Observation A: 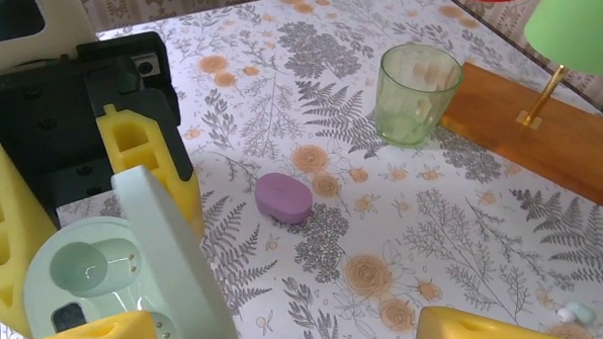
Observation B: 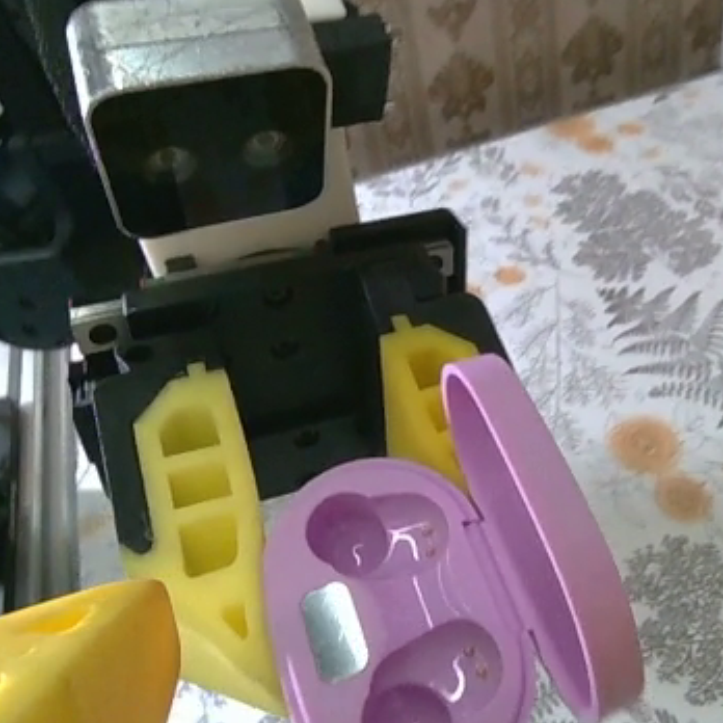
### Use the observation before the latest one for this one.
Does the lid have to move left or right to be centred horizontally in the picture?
Right.

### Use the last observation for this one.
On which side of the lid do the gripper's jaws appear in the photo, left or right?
Left.

